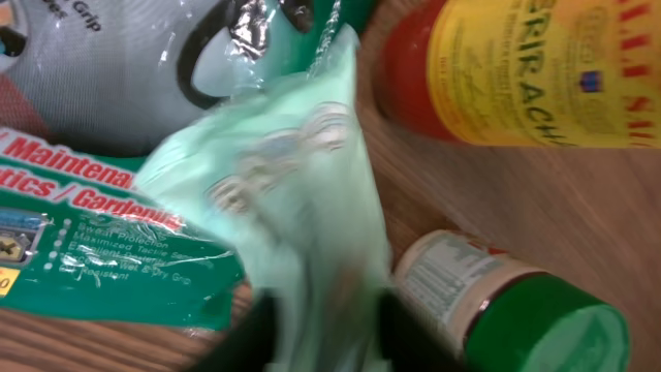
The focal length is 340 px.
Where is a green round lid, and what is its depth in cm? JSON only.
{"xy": [547, 329], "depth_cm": 11.8}
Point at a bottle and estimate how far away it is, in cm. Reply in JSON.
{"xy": [508, 72], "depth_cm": 9.2}
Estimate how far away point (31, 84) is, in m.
0.10
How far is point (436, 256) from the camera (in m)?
0.17
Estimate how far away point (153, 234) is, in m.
0.13
